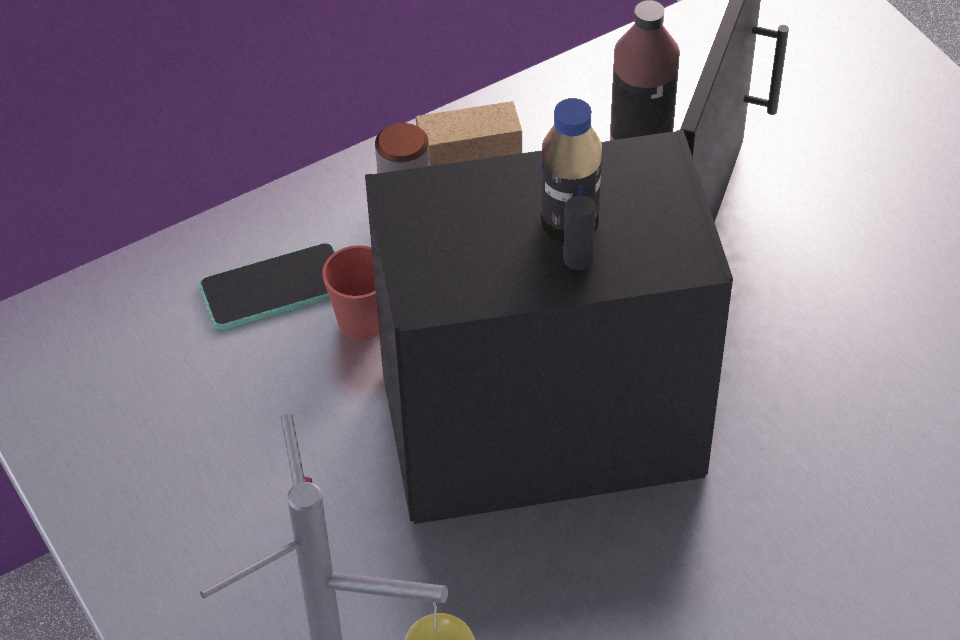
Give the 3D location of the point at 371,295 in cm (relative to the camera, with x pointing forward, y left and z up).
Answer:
(190.5, 10.4, 2.3)

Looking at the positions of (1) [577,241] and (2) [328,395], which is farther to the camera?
(2) [328,395]

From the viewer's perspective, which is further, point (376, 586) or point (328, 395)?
point (328, 395)

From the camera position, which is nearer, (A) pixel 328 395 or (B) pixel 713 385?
(B) pixel 713 385

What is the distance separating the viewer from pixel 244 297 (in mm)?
1996

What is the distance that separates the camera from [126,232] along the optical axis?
2.457 meters

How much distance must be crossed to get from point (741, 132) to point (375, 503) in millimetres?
575

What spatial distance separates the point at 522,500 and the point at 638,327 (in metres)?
0.253

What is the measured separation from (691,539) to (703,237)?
309 mm

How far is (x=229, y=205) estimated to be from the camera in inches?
82.09

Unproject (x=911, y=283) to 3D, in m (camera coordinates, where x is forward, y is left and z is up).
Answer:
(2.004, -0.434, 0.037)

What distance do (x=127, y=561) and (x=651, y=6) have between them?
749 millimetres

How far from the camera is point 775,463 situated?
1870 millimetres

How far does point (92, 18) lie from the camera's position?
219.2 cm

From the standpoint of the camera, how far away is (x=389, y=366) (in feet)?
5.869

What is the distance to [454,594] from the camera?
5.862 ft

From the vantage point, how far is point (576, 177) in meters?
1.605
